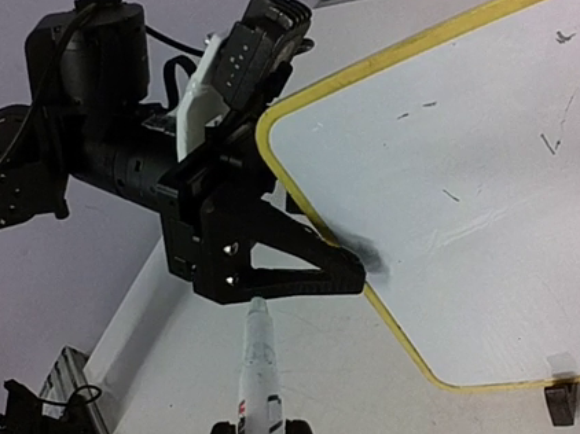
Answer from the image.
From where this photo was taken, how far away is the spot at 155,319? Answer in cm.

59.8

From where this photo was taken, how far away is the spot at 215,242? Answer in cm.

21.8

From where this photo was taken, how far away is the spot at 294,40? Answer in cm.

21.0

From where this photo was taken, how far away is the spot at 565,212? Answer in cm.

16.6

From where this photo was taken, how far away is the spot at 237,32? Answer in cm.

18.8

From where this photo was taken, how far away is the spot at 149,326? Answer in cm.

60.2

